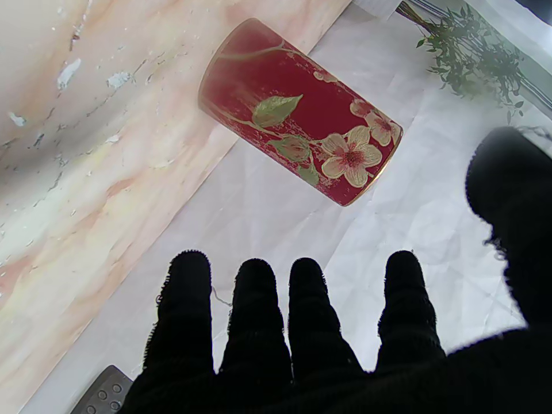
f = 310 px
depth from camera for pixel x=215, y=282
(Unit: meters) Leave out the unit.
0.475
Which sits in front relative to the camera, pixel x=485, y=102 or pixel x=324, y=148?
pixel x=324, y=148
How far away does pixel x=233, y=116 sit from the point where this was shot? (Unit: meters) Leave out the unit.
0.282
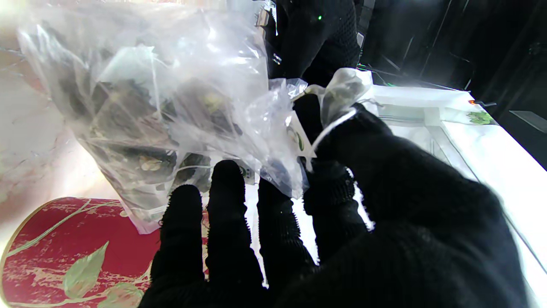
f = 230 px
depth from camera for pixel x=451, y=32
(Unit: meters) Leave out the unit.
2.434
Which sits in front relative to the camera, pixel x=324, y=218 or pixel x=410, y=45?
pixel x=324, y=218
How far away does pixel x=499, y=19 sit from the point where this was shot? (Unit: meters) Leave out the unit.
2.185
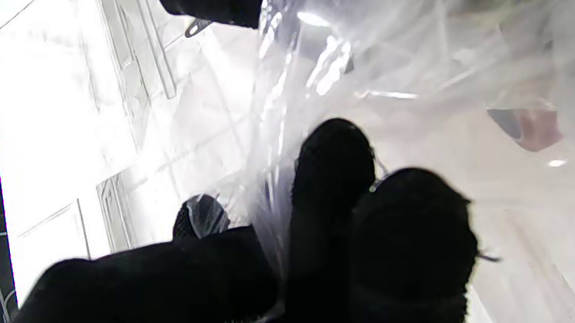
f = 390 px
depth from camera for pixel x=147, y=216
(Unit: meters) Leave out the unit.
0.548
How far away does pixel x=34, y=247 sit from the point where this was shot? (Unit: meters) Leave out the unit.
0.607
